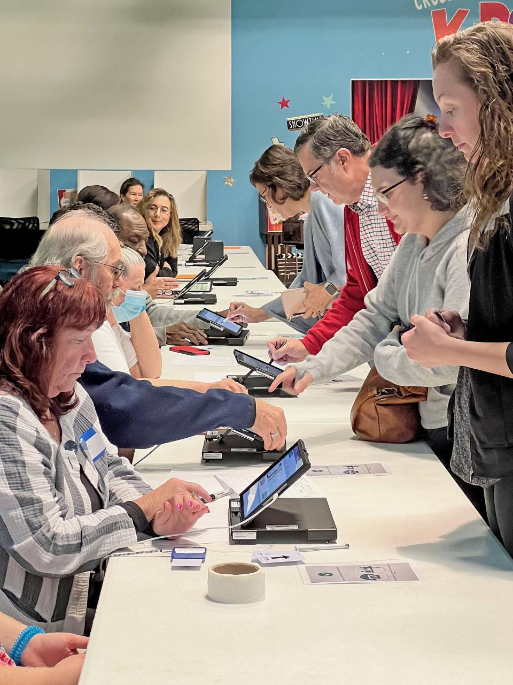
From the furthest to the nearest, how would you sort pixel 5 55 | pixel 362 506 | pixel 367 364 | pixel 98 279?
pixel 5 55 > pixel 367 364 > pixel 98 279 > pixel 362 506

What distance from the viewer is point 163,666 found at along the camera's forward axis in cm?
110

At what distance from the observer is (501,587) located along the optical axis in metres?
1.35

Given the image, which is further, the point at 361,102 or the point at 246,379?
the point at 361,102

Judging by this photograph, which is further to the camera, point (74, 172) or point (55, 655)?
point (74, 172)

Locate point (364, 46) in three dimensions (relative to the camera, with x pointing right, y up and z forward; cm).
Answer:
(123, 335, 927)

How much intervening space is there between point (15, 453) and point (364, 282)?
174 centimetres

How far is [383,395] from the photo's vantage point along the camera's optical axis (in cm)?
217

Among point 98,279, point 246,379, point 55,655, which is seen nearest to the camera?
point 55,655

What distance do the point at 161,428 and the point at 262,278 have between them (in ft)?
13.8

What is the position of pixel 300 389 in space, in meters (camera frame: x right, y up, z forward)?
(0.13, -0.14, 2.47)

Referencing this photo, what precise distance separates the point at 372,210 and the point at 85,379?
1.37 meters

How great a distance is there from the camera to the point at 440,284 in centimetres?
210

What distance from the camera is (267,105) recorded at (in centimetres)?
937

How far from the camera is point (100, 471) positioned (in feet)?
5.72

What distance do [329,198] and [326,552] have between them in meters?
2.38

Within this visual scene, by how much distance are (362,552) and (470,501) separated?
1.44 feet

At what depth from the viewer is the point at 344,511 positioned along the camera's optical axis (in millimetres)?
1721

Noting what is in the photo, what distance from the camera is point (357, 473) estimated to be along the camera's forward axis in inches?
78.2

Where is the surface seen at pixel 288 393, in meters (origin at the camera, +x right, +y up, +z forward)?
(0.10, -0.16, 2.55)

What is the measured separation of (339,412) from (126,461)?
0.91m

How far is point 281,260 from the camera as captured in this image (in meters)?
9.18

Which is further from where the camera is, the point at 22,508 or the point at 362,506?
the point at 362,506
